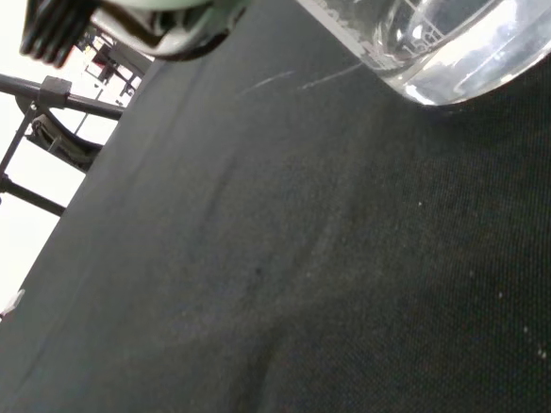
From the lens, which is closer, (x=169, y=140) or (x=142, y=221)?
(x=142, y=221)

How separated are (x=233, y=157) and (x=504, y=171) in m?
0.157

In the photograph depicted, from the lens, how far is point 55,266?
47.5 cm

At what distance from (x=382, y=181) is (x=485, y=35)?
0.139 ft

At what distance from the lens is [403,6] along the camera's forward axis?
0.399 feet

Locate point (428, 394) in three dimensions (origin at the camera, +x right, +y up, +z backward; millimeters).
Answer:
(26, -32, -98)

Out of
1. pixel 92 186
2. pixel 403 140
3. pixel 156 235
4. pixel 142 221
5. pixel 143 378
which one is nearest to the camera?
pixel 403 140

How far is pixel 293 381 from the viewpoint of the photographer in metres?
0.131

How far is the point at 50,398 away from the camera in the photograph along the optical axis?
0.914ft

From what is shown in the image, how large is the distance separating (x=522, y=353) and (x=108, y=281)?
0.840ft

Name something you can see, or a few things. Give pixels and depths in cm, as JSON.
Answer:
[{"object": "cloth", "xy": [309, 287], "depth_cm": 14.7}]

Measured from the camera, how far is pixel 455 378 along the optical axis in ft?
0.314

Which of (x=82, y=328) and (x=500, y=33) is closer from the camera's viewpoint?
(x=500, y=33)

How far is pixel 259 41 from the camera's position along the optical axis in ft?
1.110

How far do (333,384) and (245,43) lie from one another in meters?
0.283

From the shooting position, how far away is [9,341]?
451 mm

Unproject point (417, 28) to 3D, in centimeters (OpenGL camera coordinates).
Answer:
(3.0, 3.8, -12.4)

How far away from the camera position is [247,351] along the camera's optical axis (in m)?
0.154
